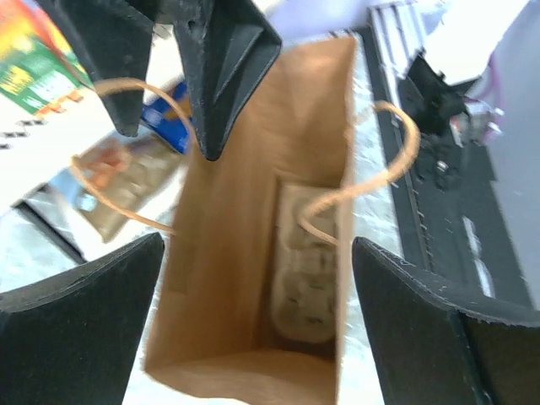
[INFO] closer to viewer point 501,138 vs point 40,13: point 40,13
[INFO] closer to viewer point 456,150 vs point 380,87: point 456,150
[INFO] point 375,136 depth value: 568 mm
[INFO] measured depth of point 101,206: 531 mm
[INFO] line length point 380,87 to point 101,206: 528 mm
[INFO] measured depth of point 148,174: 551 mm
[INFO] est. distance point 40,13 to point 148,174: 254 mm
